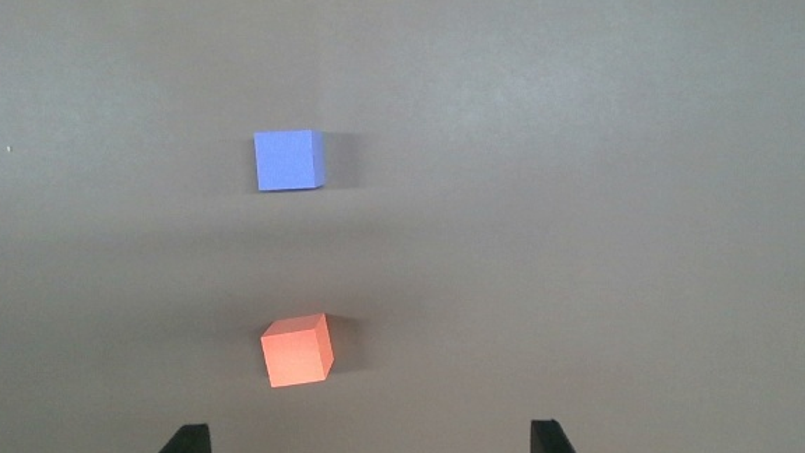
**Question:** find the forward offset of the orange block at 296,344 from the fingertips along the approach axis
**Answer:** 42 cm.

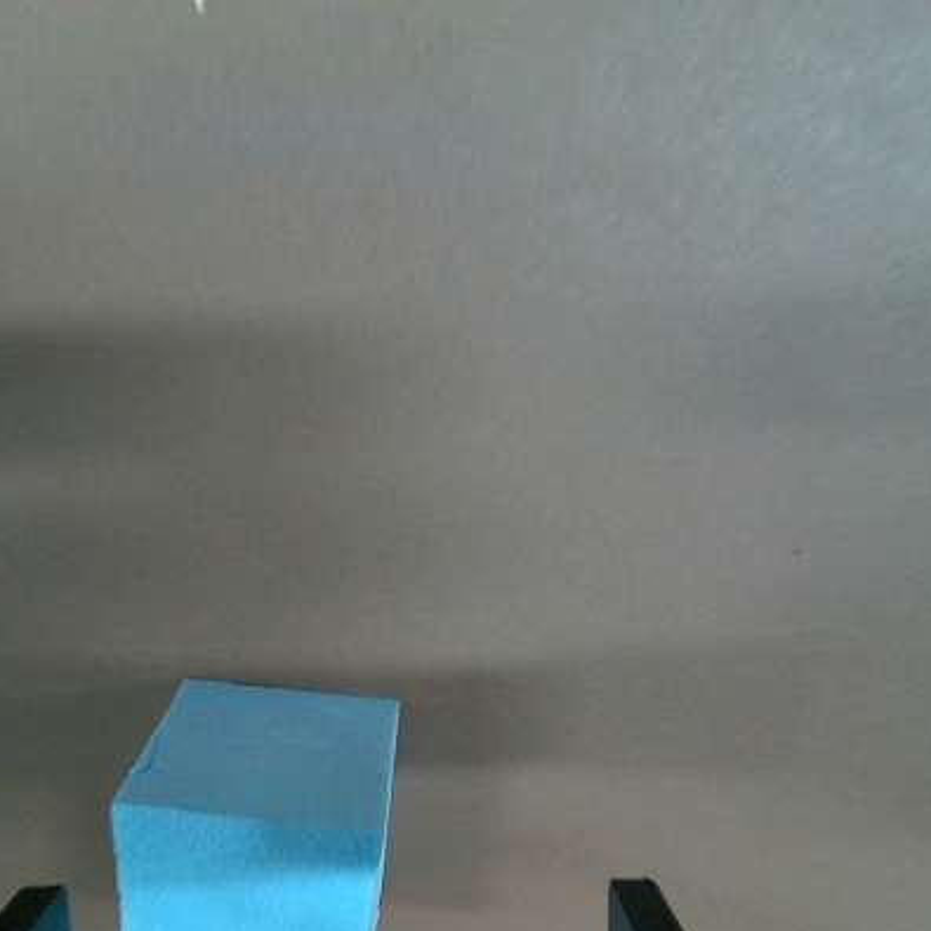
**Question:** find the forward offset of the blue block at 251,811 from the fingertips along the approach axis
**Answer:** 3 cm.

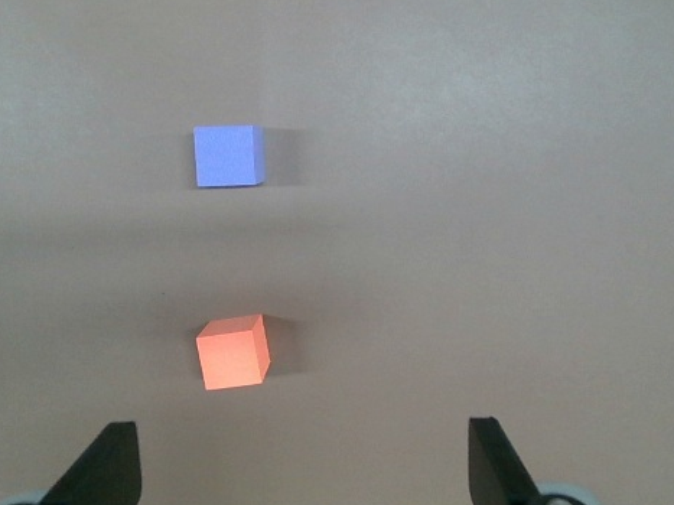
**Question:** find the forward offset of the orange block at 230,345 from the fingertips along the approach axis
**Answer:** 42 cm.

